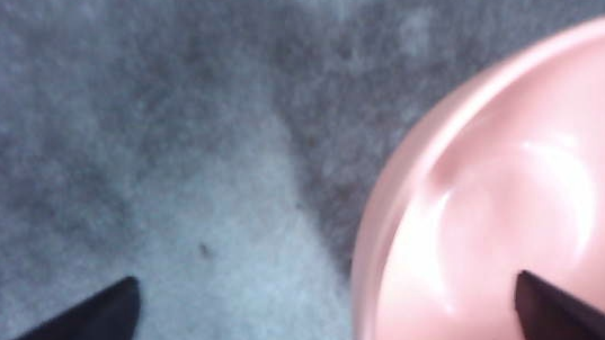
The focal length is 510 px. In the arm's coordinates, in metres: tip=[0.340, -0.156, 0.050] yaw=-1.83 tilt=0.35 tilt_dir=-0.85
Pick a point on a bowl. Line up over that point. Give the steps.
Bowl: pixel (542, 169)
Going straight down, the gripper lands at: (333, 287)
Gap right in the image: about 0.069 m
Gap up in the image: about 0.025 m
Image right, in the arm's axes = (cos(yaw), sin(yaw)) = (cos(-1.83), sin(-1.83)) = (-0.256, -0.967)
Image up, in the arm's axes = (-sin(yaw), cos(yaw)) = (0.967, -0.256)
Move = gap right * image right + gap up * image up = 0.069 * (-0.256, -0.967) + 0.025 * (0.967, -0.256) = (0.007, -0.073) m
Goal = tip + move = (0.340, -0.156) + (0.007, -0.073) = (0.347, -0.229) m
Distance to move = sqrt(0.007^2 + (-0.073)^2) = 0.073 m
Already lined up (within 0.02 m)? 0.073 >= 0.02, so no
